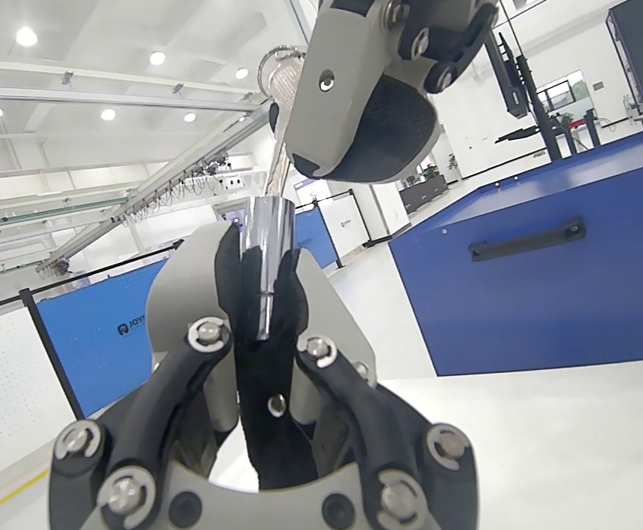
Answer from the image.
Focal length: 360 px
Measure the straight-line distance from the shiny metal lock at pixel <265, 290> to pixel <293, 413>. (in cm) Roughly 3.9 cm in a straight line.
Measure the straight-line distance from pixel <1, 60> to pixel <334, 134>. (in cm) Roughly 507.1 cm in a straight line.
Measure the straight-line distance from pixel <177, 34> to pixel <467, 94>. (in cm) Roughly 520.7 cm in a straight line.
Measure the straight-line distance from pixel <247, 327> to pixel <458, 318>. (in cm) Roughly 58.0 cm in a straight line.
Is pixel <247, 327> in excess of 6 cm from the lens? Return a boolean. True
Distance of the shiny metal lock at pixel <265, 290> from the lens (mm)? Maybe 117 mm.
